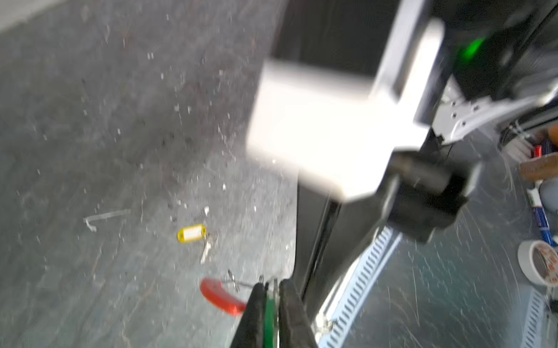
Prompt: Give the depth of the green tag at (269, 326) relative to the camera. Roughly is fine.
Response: Approx. 0.08m.

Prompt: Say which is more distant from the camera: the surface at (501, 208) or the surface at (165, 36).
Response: The surface at (501, 208).

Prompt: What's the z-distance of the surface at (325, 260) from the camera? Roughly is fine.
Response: Approx. 0.12m.

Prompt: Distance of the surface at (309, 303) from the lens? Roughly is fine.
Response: Approx. 0.12m.

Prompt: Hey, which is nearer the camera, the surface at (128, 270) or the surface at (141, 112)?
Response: The surface at (128, 270).

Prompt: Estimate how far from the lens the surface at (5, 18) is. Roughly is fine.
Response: Approx. 0.44m.

